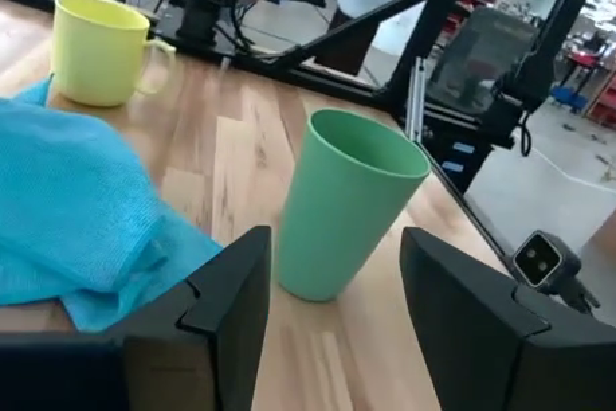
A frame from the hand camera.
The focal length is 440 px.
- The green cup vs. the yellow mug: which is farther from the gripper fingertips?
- the yellow mug
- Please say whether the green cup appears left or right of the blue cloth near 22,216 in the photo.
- right
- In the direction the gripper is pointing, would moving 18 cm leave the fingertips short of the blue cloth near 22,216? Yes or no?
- no
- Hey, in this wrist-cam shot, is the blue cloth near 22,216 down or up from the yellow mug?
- down
